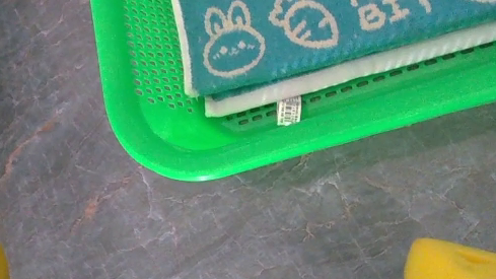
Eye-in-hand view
**Looking at this image, would you say the rabbit towel at (333, 12) sits more than 20 inches from the gripper's fingertips in a direct line? Yes or no?**
no

**Tell me the move, in the camera's own directions (left/right, up/down, forward/back), that brings the white towel at (383, 65) to where the rabbit towel at (333, 12) is.**
1.2 inches left, 1.6 inches up and 0.5 inches forward

